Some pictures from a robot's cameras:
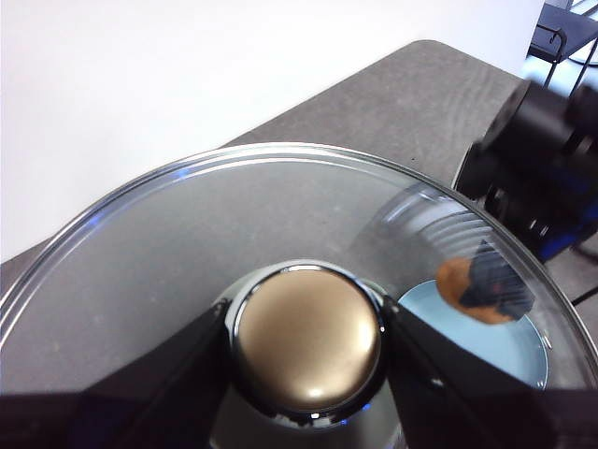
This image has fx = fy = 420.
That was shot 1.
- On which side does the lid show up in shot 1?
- right
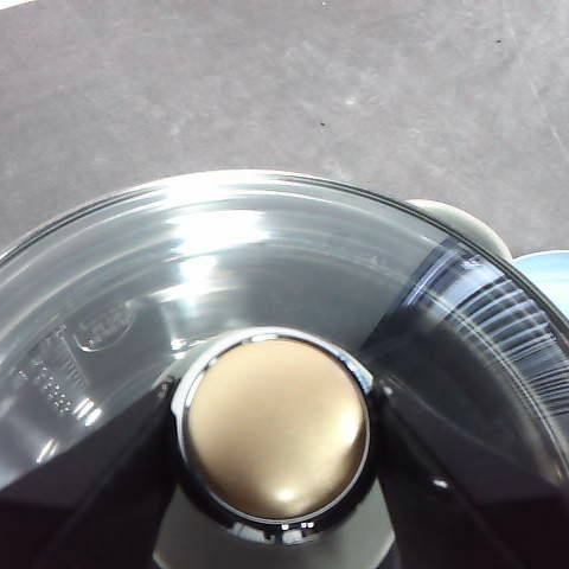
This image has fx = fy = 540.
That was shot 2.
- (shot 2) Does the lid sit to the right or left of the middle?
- left
